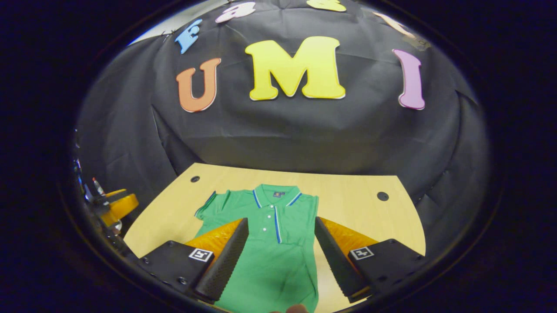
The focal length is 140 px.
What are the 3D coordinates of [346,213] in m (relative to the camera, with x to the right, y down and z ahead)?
(0.226, 0.202, 0.396)

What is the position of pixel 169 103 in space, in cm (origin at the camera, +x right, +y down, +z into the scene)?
(-62.6, -36.7, 53.9)

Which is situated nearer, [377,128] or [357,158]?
[377,128]

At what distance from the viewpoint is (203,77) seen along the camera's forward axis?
445 millimetres

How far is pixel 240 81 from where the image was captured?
1.472 feet

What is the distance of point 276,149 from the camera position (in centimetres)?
59.1

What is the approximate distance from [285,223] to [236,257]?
0.327m

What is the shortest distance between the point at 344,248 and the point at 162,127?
3.338 feet

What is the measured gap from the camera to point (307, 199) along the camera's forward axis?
47.6cm

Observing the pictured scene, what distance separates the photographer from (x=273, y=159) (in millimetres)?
628

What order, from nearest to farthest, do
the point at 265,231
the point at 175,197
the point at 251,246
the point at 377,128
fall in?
the point at 251,246 < the point at 265,231 < the point at 377,128 < the point at 175,197

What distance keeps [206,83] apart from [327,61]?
19.63 inches

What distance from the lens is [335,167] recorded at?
588 millimetres

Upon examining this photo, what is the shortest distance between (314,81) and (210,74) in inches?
17.01

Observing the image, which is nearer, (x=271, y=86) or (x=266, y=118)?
(x=271, y=86)

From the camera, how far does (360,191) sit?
1.570 feet

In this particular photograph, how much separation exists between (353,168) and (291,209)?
353 mm

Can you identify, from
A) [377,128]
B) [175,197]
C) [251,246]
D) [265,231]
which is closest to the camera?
[251,246]

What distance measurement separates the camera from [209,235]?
0.095 metres

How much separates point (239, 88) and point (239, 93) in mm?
24

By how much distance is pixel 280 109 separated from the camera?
1.596 ft

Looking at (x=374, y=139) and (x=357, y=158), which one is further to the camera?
(x=357, y=158)

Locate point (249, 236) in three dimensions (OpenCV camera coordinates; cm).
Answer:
(-8.5, 25.5, 34.5)
